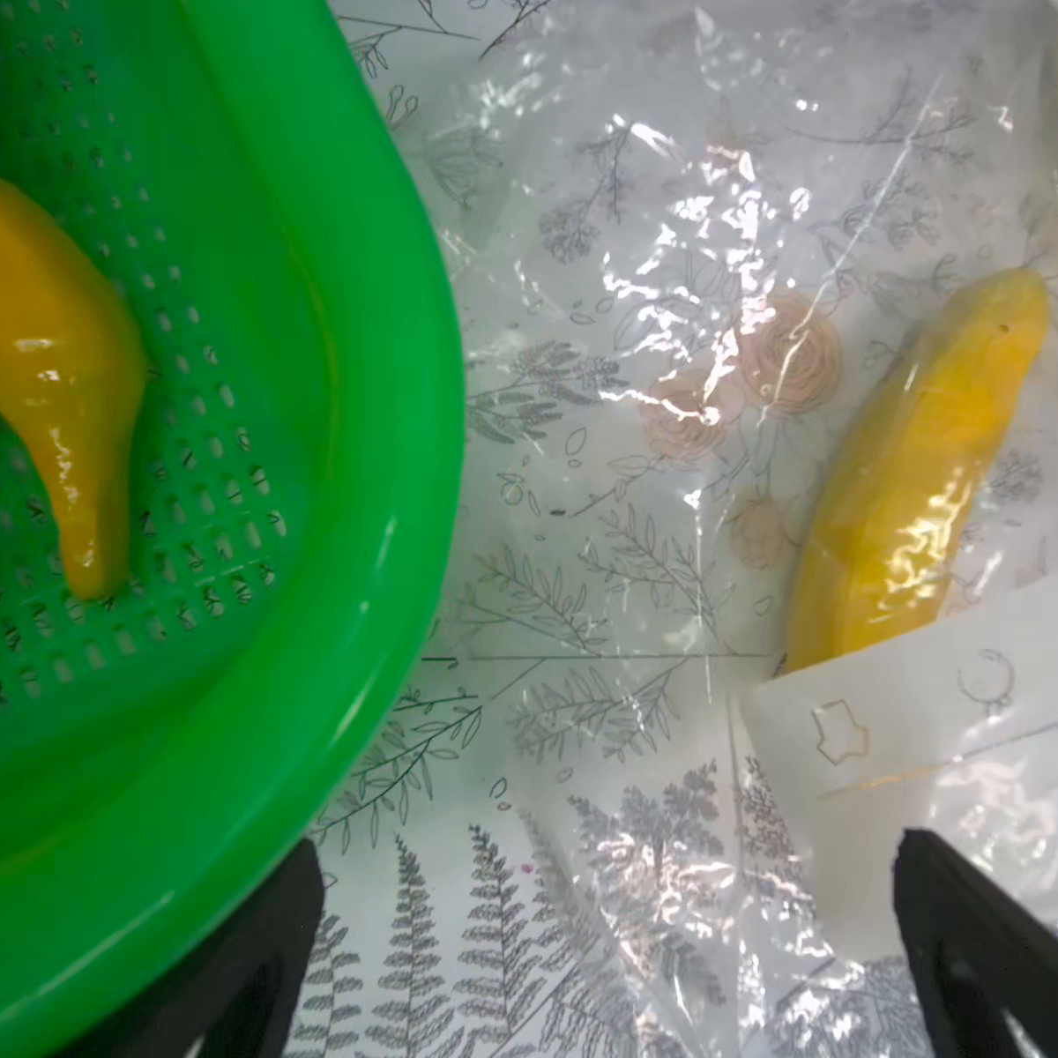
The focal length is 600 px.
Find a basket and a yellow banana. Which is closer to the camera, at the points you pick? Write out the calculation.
Basket: pixel (53, 773), depth ≈ 13.3 cm
Yellow banana: pixel (917, 453), depth ≈ 15.6 cm
Comparison: 13.3 < 15.6
Closer to the camera: basket
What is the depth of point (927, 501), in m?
0.152
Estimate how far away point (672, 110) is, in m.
0.199
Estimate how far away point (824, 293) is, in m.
0.196
